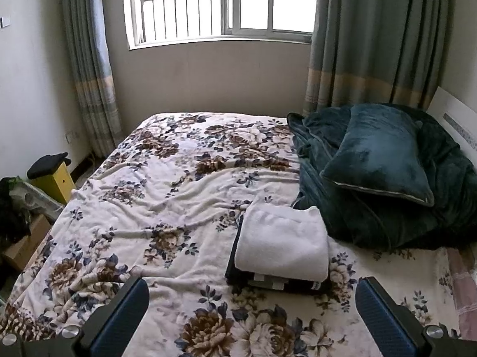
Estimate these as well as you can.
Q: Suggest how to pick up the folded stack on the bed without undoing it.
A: Support it from underneath and keep it level.
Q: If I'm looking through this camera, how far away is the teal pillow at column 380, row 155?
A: 77.7 centimetres.
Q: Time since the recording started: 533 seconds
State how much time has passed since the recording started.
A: 533 seconds
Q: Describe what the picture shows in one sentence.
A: A bedroom with a bed on which folded cloth items, a dark teal pillow and bunched-up dark teal bedding are lying, with a curtained window behind it.
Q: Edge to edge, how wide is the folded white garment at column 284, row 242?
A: 24.2 centimetres.
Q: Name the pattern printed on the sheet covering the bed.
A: Flowers and leaves
